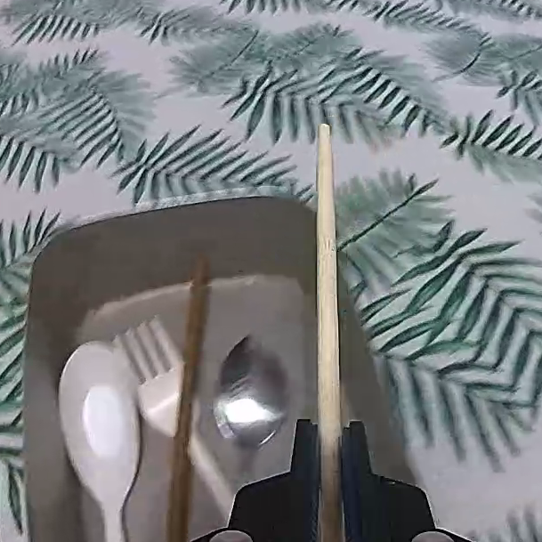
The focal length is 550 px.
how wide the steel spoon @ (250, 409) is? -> ~2.9 cm.
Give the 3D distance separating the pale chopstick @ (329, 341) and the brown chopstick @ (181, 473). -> ~9.7 cm.
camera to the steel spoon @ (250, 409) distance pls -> ~21.0 cm.
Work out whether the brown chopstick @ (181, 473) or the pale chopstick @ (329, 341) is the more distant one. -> The brown chopstick.
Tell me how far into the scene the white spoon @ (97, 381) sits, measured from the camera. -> ~20.4 cm.
